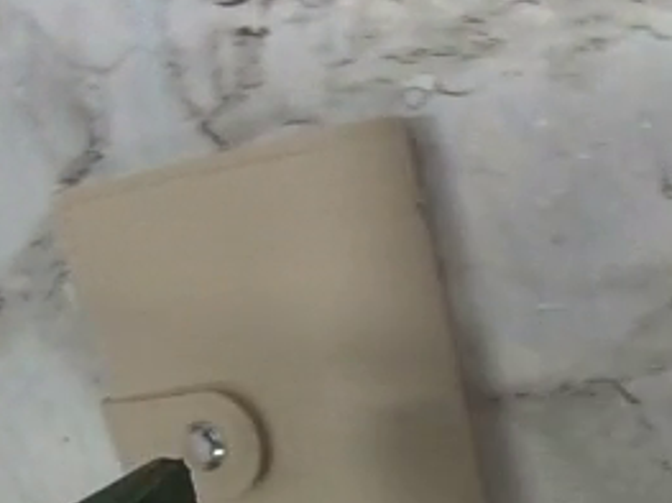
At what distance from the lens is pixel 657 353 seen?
175 millimetres

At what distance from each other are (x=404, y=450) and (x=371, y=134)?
0.194 feet

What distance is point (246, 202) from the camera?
0.194 meters

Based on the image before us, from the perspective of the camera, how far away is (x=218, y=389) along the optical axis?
20.2 centimetres

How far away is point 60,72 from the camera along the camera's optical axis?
0.235m

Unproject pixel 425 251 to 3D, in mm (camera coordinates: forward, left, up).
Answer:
(189, -17, 0)

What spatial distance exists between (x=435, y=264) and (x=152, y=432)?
69 millimetres

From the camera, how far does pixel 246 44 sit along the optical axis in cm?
20.9

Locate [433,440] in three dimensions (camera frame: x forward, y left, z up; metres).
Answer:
(0.189, -0.018, -0.036)

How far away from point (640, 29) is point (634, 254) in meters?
0.039

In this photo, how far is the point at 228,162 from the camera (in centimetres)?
19.6

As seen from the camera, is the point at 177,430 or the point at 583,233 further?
the point at 177,430

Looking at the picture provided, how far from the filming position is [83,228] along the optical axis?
0.714 feet

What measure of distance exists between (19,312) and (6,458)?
0.041 m

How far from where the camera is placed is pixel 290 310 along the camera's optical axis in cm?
19.3

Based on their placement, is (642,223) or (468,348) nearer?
(642,223)

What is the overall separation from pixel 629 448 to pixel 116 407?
0.347ft

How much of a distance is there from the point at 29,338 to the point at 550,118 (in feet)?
0.470

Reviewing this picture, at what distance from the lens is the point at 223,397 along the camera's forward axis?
0.653 feet

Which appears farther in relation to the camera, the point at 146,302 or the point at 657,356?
the point at 146,302

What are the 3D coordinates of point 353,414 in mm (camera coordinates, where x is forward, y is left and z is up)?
(190, -4, -31)
